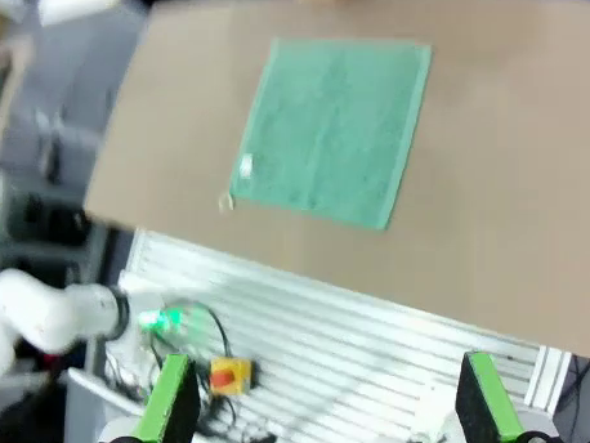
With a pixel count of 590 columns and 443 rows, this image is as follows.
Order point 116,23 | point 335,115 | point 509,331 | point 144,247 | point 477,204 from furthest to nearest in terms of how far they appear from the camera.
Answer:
point 116,23, point 144,247, point 335,115, point 477,204, point 509,331

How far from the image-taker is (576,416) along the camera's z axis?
3.967ft

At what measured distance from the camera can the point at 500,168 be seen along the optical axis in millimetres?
676

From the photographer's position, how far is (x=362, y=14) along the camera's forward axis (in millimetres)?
844

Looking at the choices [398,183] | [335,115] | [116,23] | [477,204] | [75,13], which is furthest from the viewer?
[116,23]

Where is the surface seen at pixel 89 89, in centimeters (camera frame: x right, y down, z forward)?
(-139.6, -90.1, 287.2)

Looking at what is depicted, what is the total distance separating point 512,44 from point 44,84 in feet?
11.65

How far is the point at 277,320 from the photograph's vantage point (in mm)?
963

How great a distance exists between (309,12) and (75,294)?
29.99 inches

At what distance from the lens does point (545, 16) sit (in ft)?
2.21

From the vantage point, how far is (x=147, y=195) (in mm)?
1014

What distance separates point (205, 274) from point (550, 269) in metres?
0.75

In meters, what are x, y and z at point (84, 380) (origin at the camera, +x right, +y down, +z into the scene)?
(-0.578, 0.427, 1.131)

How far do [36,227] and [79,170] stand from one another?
0.51 meters

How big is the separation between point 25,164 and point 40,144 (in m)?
0.21

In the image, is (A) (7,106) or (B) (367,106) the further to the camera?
(A) (7,106)

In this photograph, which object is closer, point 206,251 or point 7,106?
point 206,251

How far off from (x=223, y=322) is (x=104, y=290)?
0.916 ft

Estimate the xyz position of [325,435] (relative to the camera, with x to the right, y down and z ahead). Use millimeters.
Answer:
(58, 431, 868)

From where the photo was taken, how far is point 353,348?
0.88 metres

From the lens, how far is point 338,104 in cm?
82.9

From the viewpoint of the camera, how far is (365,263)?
751 millimetres

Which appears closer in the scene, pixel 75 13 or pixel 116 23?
pixel 75 13
